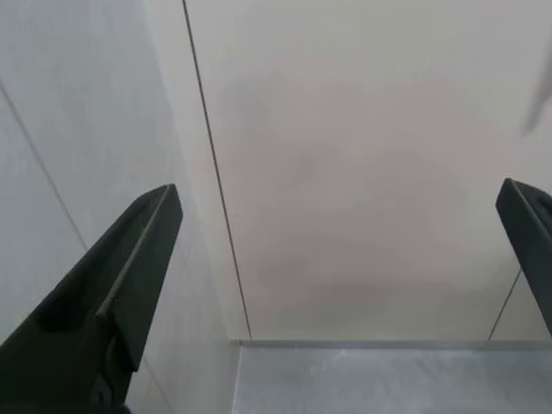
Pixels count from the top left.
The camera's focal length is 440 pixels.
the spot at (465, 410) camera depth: 66 centimeters.
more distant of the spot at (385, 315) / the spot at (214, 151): The spot at (385, 315).
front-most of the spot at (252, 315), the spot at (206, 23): The spot at (206, 23).
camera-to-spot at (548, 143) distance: 42 centimeters.
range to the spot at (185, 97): 43 centimeters.
